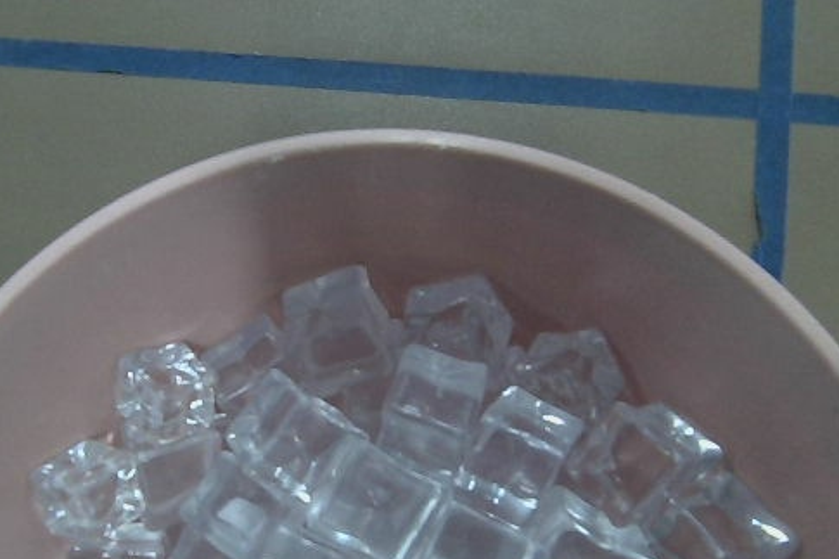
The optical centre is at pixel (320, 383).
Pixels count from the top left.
Identify the ice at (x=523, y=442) and give its position relative to the camera as x, y, z in millimeters, using the axes x forward, y left, z up.
=> 187, -47, -14
